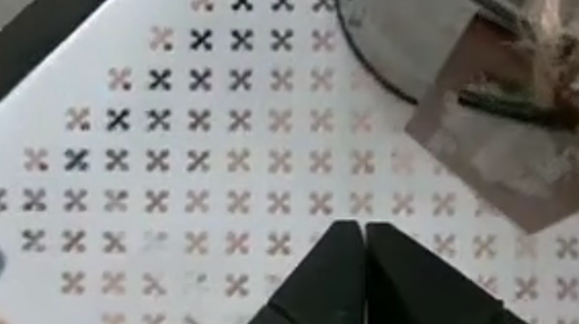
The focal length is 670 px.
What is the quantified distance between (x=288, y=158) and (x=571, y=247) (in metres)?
0.09

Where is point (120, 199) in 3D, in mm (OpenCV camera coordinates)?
(-47, 10, 187)

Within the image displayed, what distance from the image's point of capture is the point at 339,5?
0.18m

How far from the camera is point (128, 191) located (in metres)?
0.19

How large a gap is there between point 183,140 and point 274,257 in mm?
41

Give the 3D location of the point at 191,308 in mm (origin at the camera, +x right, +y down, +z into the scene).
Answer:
(-27, 40, 185)

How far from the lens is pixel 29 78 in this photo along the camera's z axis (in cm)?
18.9

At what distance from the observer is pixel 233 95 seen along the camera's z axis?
7.44 inches

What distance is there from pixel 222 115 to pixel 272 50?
24 mm

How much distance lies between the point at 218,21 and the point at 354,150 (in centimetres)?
5.3

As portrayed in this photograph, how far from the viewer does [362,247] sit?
9.5 cm

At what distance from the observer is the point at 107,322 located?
0.609 feet

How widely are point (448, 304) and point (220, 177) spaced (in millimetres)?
119

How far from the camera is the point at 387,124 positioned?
0.624ft

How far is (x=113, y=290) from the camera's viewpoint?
7.32 inches

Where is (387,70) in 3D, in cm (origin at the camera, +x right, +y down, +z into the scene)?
(2.5, -2.4, 17.0)

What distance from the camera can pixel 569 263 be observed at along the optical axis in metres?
0.19

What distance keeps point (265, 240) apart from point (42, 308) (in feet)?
0.21
